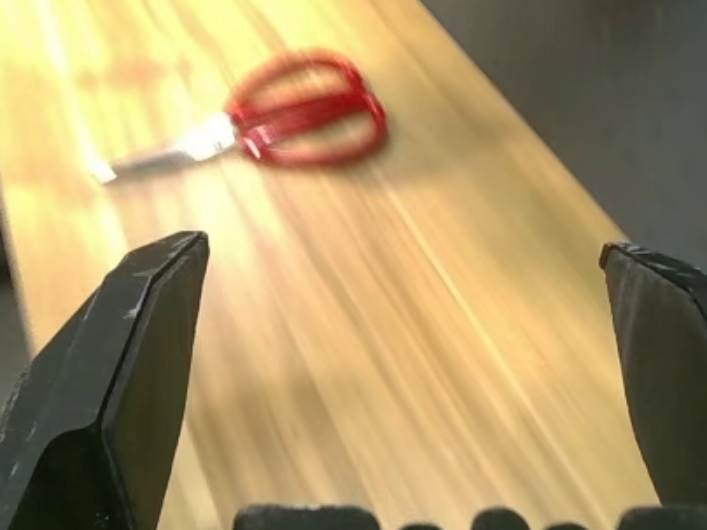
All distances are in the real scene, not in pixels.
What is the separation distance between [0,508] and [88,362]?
0.021 meters

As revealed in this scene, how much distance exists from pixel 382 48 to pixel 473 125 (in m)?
0.086

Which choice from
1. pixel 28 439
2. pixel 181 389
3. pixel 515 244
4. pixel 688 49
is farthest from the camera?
pixel 515 244

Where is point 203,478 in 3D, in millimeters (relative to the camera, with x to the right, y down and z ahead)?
(-60, 85, 281)

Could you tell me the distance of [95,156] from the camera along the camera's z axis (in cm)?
37.7

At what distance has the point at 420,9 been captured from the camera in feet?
1.503

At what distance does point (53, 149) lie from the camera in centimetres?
38.0

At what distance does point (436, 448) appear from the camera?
11.44 inches

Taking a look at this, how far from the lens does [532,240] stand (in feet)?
1.159

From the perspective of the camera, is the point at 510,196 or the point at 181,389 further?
the point at 510,196

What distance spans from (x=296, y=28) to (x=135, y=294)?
0.381 m

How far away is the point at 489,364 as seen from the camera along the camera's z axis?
313 millimetres

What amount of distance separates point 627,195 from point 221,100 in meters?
0.233

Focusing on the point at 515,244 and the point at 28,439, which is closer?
the point at 28,439

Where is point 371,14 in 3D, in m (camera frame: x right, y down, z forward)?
(0.012, -0.169, 0.455)

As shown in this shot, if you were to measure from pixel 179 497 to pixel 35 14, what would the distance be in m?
0.340

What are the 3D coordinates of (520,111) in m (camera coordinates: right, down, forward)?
(0.098, -0.091, 0.401)

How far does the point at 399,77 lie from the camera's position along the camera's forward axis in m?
0.421

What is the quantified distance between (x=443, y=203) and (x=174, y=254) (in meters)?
0.266

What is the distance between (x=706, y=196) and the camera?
11.58 inches

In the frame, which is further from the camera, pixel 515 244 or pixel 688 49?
pixel 515 244

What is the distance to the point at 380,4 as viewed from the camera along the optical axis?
46.1 cm

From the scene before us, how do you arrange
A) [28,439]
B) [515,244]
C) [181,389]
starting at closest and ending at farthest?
[28,439] → [181,389] → [515,244]
